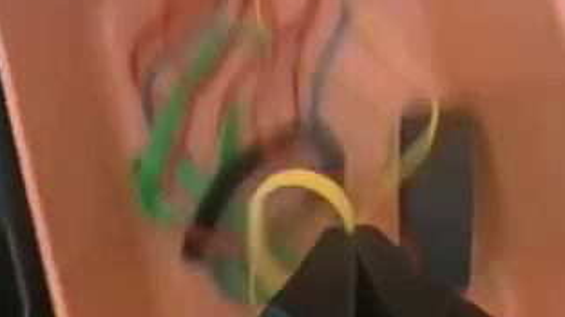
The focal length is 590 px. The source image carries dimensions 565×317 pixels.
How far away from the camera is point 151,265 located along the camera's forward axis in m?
0.200

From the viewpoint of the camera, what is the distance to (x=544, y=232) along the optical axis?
15.9cm

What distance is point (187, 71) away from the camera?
0.677 feet

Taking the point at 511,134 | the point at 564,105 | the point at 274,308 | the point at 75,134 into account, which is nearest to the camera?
the point at 274,308

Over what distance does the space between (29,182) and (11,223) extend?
53mm

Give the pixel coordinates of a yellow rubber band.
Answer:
[296, 194]

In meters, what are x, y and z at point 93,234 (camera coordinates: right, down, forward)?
(-0.058, 0.023, 0.180)

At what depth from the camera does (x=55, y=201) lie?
16.8 centimetres

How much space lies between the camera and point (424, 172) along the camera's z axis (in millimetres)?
179

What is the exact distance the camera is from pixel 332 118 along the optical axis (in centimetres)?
19.8

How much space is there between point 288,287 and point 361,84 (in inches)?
4.97

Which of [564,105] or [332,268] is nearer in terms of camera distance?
[332,268]

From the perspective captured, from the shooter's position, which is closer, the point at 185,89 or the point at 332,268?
the point at 332,268

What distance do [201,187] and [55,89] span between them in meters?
0.055

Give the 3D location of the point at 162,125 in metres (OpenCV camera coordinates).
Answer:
(-0.041, -0.011, 0.204)

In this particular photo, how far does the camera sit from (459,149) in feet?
0.585

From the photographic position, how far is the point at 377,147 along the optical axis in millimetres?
195
